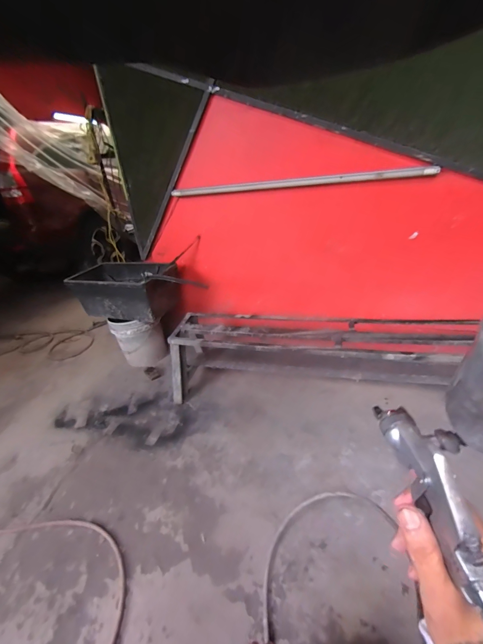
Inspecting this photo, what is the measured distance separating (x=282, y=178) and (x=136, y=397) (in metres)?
1.302

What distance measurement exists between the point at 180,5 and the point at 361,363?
1577mm

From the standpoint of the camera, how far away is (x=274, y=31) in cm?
111.8

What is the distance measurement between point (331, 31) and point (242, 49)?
34.0cm

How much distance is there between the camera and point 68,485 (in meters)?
1.094

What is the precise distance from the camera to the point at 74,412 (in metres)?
1.417

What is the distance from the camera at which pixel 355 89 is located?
3.743ft

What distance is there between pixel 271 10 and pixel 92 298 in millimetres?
1429

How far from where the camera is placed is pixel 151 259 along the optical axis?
1695 mm

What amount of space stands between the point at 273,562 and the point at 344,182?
145.4cm

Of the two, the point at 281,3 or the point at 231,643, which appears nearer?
the point at 231,643

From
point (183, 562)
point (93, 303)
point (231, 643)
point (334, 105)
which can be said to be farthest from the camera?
point (93, 303)

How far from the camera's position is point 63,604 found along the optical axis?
2.624 feet

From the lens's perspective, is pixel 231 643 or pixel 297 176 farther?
pixel 297 176

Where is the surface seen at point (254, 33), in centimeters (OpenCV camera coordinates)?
(4.9, -111.1, 114.0)

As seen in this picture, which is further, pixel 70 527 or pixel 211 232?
pixel 211 232

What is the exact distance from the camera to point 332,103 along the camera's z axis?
1.183m

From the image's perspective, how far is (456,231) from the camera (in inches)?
50.05

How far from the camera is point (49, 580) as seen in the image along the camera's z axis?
851mm

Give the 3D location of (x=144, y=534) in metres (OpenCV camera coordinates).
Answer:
(-0.309, 0.675, 0.939)

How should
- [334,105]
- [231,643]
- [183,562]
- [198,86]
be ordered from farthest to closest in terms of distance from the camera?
[198,86], [334,105], [183,562], [231,643]

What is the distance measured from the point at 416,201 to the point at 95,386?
1.847m

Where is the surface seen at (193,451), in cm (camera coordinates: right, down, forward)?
(-19.5, 52.7, 120.3)
